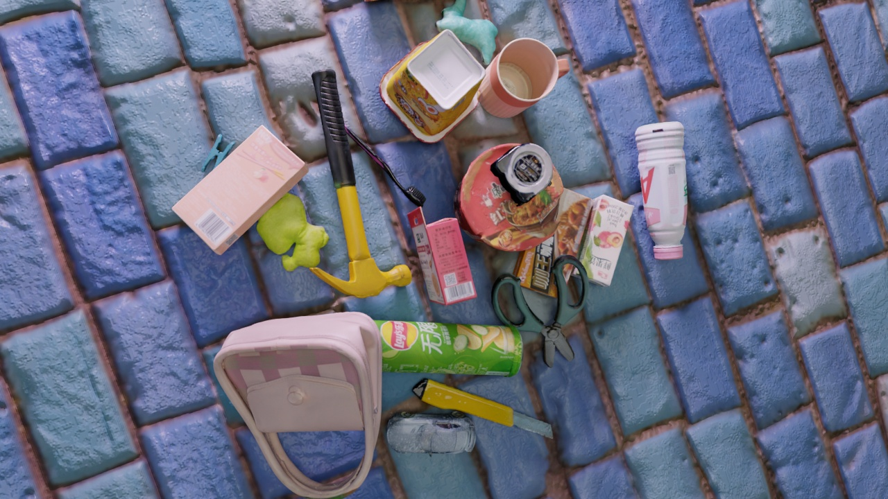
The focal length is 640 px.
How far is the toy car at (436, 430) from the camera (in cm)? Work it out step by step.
Opposite edges: (385, 434), (475, 432)
Actual size ≈ 12.1 cm
Size in the image = √((475 − 385)² + (434 − 432)²) = 90 px
Distance from the camera = focal length × actual size ÷ size in the image = 640 × 12.1 ÷ 90 = 86.0 cm
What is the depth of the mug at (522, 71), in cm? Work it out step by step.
Opposite edges: (547, 46), (488, 113)
Actual size ≈ 12.1 cm
Size in the image = √((547 − 488)² + (113 − 46)²) = 89 px
Distance from the camera = focal length × actual size ÷ size in the image = 640 × 12.1 ÷ 89 = 87.0 cm
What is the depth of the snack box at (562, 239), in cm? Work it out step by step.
Opposite edges: (581, 194), (530, 290)
Actual size ≈ 15.5 cm
Size in the image = √((581 − 530)² + (290 − 194)²) = 109 px
Distance from the camera = focal length × actual size ÷ size in the image = 640 × 15.5 ÷ 109 = 91.0 cm
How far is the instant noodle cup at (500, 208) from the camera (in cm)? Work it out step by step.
Opposite edges: (456, 193), (563, 193)
Actual size ≈ 14.3 cm
Size in the image = 563 − 456 = 107 px
Distance from the camera = focal length × actual size ÷ size in the image = 640 × 14.3 ÷ 107 = 85.5 cm
